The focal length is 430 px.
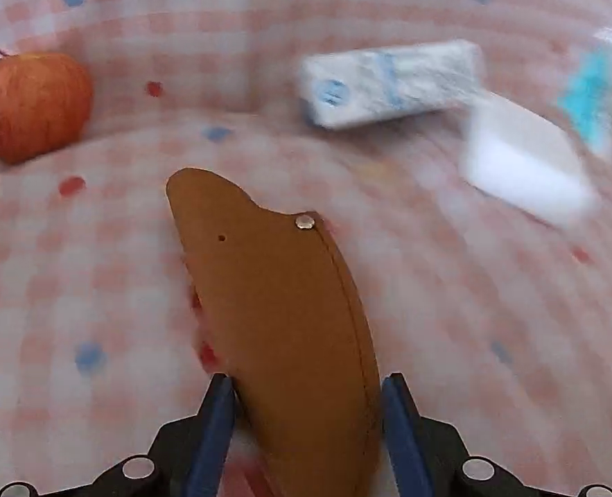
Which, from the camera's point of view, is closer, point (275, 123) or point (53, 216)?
point (53, 216)

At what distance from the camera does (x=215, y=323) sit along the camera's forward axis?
0.131 meters

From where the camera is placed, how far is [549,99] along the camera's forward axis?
0.353 m

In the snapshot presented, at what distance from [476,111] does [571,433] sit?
178 millimetres

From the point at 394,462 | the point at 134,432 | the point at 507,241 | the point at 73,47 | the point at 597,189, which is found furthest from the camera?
the point at 597,189

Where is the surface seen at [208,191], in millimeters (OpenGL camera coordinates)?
(-37, 22, -159)

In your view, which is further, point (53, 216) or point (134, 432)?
point (53, 216)

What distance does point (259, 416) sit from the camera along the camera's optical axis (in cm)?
10.9

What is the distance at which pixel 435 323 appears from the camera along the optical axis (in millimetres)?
146

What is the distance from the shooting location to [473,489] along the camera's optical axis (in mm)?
63

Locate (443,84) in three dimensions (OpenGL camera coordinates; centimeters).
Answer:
(8.2, 10.0, -23.4)

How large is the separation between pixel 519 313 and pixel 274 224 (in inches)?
4.18

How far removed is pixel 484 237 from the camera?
0.191 meters

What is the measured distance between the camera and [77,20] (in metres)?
0.209

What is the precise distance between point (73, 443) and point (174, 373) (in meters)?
0.042

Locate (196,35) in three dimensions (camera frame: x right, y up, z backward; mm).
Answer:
(-68, 134, -239)

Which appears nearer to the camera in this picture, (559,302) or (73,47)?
(559,302)

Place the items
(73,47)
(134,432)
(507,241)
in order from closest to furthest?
(134,432) < (507,241) < (73,47)

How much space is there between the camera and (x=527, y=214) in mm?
208

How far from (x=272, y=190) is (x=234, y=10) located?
0.128 meters

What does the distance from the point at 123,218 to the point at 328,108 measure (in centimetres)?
12.5

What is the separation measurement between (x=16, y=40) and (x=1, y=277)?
0.537ft

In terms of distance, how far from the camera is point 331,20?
265 millimetres
